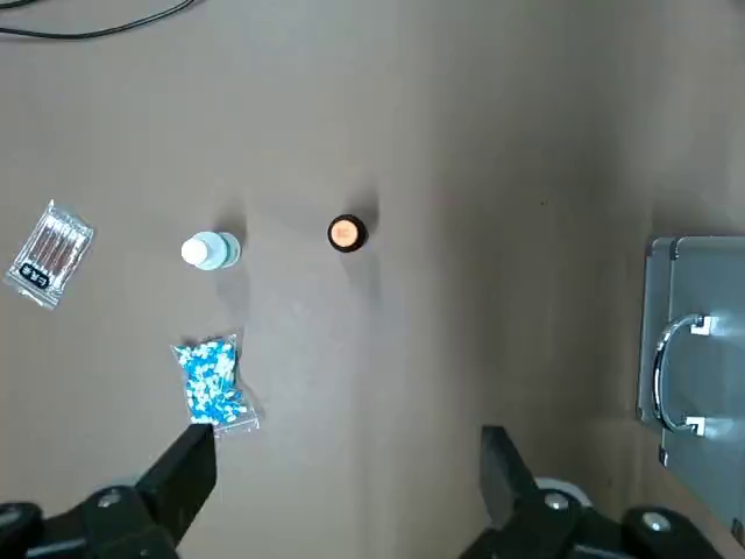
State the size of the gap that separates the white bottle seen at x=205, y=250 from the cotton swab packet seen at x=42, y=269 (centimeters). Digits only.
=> 18.1
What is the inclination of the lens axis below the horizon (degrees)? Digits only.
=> 85
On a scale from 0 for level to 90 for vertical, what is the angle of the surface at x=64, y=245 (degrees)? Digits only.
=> 0
